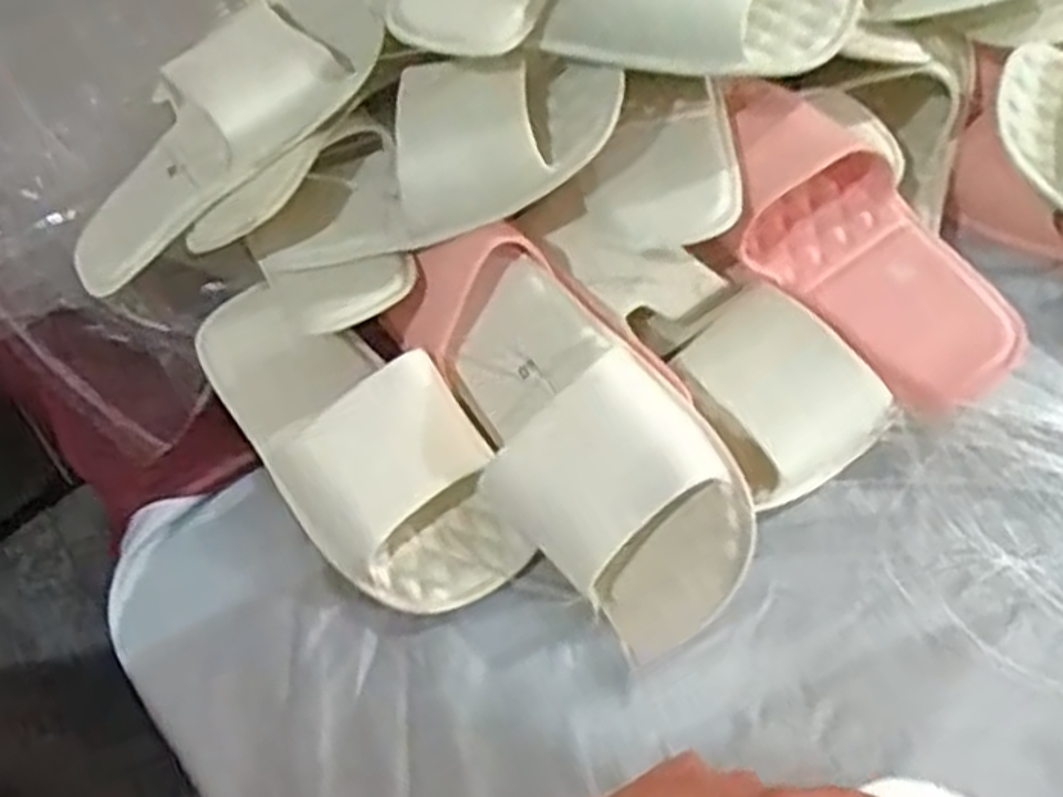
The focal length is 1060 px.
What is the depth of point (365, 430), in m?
0.54
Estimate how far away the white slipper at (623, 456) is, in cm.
52.1
